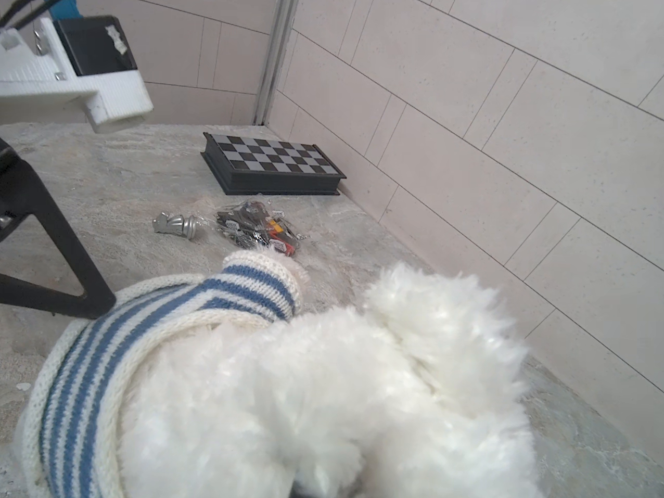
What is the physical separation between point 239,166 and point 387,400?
540 mm

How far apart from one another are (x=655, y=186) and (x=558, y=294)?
176 mm

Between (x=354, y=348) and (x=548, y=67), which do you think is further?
(x=548, y=67)

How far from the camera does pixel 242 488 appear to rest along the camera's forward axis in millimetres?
89

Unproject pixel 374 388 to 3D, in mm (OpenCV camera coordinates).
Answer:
(11, 34, 89)

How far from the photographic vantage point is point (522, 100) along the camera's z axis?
0.547 m

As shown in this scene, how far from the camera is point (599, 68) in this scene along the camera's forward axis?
48.7 cm

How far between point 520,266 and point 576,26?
313 mm

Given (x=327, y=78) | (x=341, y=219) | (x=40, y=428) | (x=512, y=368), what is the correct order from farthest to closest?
(x=327, y=78)
(x=341, y=219)
(x=40, y=428)
(x=512, y=368)

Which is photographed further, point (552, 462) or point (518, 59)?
point (518, 59)

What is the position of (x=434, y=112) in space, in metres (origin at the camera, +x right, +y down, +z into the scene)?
(0.174, -0.217, 0.633)

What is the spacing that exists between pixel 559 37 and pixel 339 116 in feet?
1.266

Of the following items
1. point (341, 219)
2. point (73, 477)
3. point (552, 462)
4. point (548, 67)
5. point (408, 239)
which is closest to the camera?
point (73, 477)

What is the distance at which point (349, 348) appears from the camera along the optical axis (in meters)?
0.097

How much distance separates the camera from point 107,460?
0.111m

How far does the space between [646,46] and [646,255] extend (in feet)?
0.790

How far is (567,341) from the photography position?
0.559 m

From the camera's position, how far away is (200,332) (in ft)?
0.426

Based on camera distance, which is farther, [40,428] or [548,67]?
[548,67]

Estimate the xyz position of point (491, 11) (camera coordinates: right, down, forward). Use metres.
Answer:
(0.233, -0.325, 0.553)

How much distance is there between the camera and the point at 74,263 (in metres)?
0.178

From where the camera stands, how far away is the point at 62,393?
13.7cm
